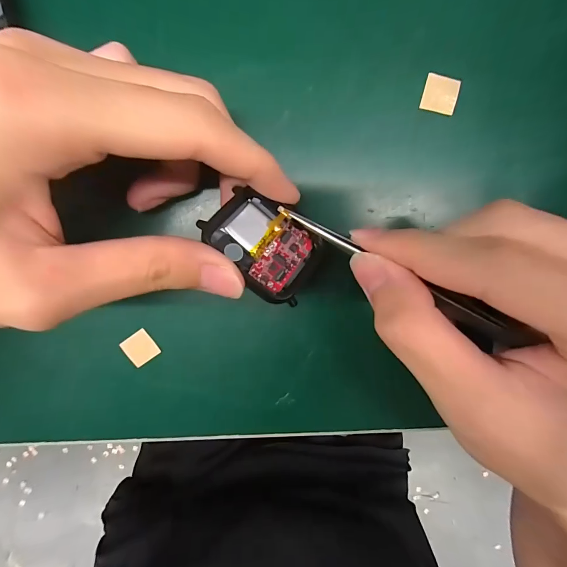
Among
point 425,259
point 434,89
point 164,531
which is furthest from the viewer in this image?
point 164,531

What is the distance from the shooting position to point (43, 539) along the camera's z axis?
3.338 feet

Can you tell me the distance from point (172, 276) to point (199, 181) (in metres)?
0.054

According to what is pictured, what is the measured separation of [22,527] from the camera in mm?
1012

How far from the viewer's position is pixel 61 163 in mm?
85

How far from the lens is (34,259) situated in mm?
93

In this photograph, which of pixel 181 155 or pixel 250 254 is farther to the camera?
pixel 250 254

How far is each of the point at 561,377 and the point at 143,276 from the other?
5.28 inches

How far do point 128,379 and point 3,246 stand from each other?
0.305ft

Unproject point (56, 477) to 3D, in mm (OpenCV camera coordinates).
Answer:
(-697, 595, 974)

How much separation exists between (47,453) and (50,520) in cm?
24.0

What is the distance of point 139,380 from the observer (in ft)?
0.532

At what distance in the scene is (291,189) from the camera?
0.425 ft

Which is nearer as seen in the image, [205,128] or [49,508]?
[205,128]

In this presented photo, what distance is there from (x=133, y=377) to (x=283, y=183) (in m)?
0.122

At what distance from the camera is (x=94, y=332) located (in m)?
0.159

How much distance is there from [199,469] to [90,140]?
0.329 m

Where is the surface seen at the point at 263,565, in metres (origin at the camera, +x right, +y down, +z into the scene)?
(-0.016, 0.220, 0.248)

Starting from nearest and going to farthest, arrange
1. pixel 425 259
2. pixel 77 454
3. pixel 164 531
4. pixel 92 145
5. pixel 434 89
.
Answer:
1. pixel 92 145
2. pixel 425 259
3. pixel 434 89
4. pixel 164 531
5. pixel 77 454

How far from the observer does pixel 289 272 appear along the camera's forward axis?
0.420 feet

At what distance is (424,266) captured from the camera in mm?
107

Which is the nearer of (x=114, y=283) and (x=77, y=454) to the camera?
(x=114, y=283)

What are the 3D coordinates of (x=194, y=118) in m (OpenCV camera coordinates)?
(-0.027, -0.050, 0.096)
